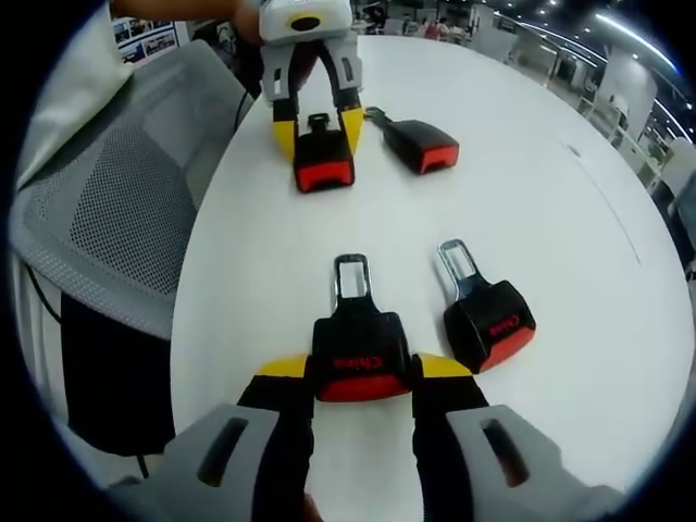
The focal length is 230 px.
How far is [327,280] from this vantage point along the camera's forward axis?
0.15 metres

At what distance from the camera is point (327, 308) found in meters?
0.14

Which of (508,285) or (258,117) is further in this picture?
(258,117)

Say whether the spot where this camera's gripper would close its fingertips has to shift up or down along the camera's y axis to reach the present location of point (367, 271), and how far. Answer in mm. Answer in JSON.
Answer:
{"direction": "up", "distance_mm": 55}

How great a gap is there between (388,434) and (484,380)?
0.225 feet

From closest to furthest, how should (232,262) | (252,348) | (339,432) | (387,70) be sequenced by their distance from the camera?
(339,432)
(252,348)
(232,262)
(387,70)

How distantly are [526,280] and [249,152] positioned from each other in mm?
318

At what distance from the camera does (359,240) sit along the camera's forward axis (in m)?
0.17

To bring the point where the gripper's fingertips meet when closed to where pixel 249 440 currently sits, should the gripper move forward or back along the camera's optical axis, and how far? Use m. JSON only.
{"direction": "back", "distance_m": 0.081}

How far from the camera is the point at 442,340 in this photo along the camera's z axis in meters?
0.13

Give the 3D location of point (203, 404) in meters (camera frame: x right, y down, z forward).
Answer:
(-0.101, 0.096, 0.107)

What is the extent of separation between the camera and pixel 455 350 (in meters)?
0.12

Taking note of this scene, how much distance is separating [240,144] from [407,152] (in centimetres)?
21.5

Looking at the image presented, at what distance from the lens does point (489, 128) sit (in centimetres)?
26.1

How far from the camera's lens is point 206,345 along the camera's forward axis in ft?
0.42

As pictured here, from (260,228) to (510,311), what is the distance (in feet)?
0.62

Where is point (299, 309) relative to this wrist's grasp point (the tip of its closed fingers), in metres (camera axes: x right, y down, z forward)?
(-0.040, -0.030, 0.018)

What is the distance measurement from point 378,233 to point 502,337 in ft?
0.37

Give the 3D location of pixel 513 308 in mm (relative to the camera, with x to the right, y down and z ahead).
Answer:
(94, 28, 111)

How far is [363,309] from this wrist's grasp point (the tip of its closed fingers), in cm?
3.4

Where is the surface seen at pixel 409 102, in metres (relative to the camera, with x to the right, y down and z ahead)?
(0.084, -0.245, 0.289)

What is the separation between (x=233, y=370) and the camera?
0.399ft

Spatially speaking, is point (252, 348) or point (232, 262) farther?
point (232, 262)

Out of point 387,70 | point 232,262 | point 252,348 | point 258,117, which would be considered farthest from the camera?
point 387,70

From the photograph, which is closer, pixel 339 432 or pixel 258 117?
pixel 339 432

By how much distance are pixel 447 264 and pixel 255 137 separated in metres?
0.28

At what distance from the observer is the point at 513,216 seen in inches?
7.18
